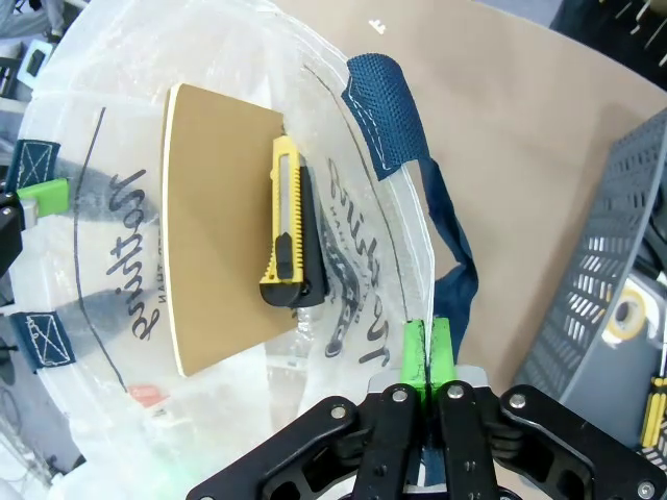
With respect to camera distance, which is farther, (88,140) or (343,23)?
(343,23)

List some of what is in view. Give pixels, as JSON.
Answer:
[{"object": "brown card", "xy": [210, 223]}]

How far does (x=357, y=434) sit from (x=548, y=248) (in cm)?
35.8

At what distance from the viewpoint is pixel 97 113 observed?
215 mm

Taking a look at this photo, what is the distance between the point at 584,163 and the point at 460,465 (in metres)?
0.411

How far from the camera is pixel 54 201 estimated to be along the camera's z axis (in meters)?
0.203

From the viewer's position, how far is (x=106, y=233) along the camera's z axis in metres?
0.250

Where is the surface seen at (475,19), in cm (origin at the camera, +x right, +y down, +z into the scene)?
(15.9, -26.7, 34.2)

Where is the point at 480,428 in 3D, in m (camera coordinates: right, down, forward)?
(0.035, 0.041, 0.079)

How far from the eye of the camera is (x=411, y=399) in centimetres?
9.6

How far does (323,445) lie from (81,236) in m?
0.246

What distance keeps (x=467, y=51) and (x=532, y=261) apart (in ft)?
0.784

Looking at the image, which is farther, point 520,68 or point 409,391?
point 520,68

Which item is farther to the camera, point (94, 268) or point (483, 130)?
point (483, 130)

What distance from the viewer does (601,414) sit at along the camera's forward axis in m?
0.308

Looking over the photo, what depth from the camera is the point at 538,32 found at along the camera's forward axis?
33.7cm

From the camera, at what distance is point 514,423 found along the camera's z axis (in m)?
0.083

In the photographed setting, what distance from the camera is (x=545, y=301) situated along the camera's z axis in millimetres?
368
